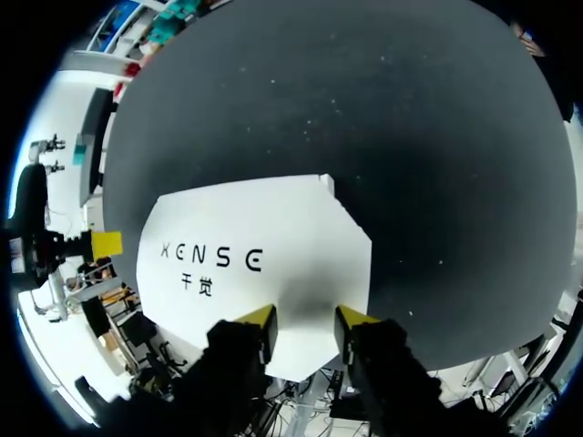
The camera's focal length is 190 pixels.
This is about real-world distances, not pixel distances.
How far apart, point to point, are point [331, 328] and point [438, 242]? 0.118 m
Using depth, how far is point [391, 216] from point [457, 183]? 0.074 m
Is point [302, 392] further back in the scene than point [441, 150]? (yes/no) yes
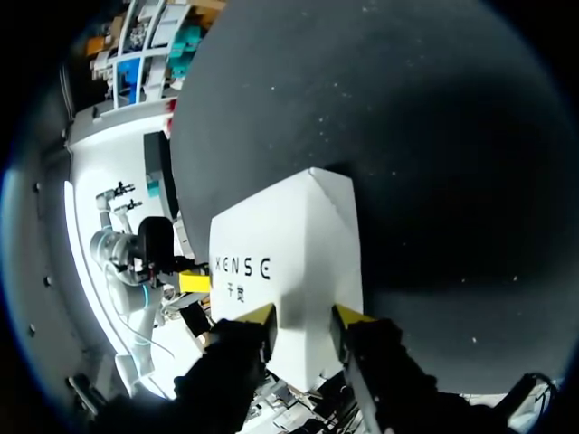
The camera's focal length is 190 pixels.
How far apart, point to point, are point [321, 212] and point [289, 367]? 0.110 m
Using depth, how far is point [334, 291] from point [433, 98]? 0.137 m
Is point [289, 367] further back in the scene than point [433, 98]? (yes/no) yes
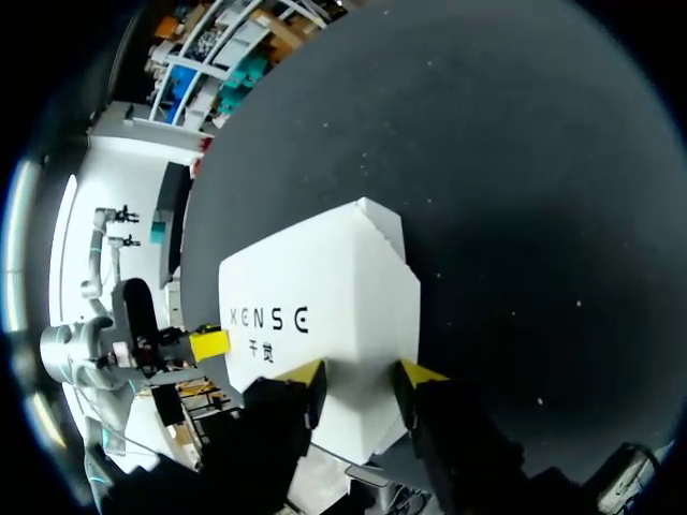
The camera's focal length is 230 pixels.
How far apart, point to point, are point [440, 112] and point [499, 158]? 0.057 m
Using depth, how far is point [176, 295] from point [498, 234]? 2.971 m
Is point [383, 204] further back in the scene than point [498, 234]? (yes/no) yes
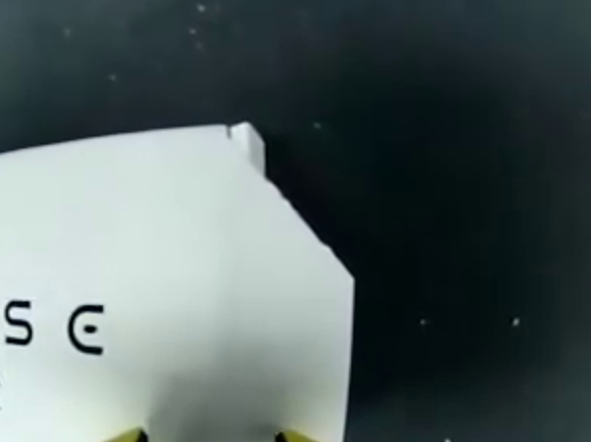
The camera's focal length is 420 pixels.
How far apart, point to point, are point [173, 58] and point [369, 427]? 0.171 m
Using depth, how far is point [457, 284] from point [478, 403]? 0.053 m
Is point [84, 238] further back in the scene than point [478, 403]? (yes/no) no
